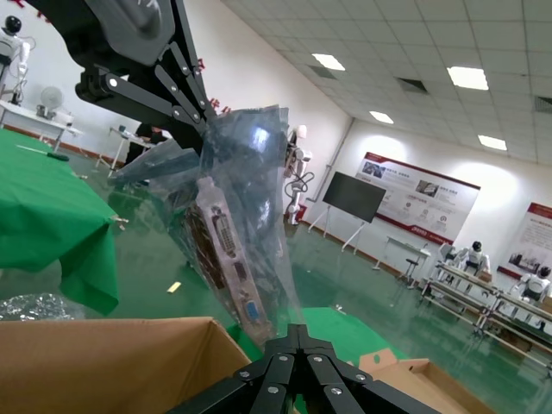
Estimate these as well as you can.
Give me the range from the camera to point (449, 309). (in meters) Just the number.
6.208
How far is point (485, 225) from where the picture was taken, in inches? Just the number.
283.3
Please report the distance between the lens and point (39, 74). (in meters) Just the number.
5.160
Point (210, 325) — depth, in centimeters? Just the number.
48.6
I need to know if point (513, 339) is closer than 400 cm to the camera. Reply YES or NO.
NO
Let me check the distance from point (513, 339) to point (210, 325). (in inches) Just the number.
261.2
